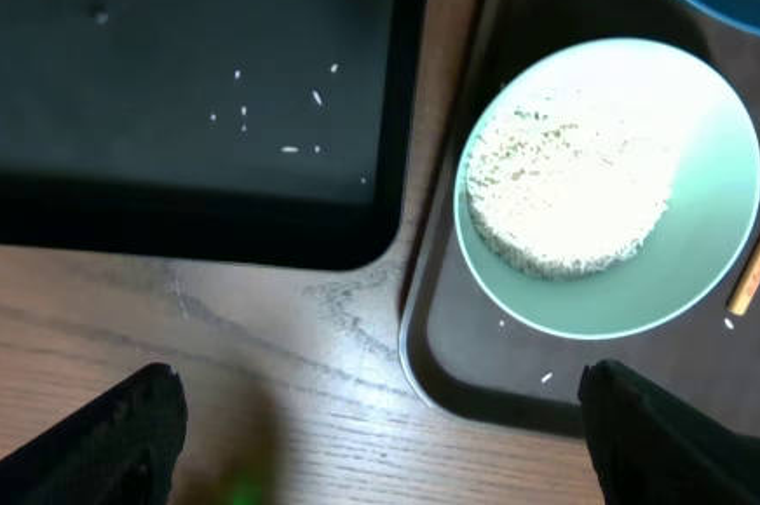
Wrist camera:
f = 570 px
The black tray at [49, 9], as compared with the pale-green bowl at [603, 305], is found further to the left in the image.
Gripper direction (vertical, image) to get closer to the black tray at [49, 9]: up.
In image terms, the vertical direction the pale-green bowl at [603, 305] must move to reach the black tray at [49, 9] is up.
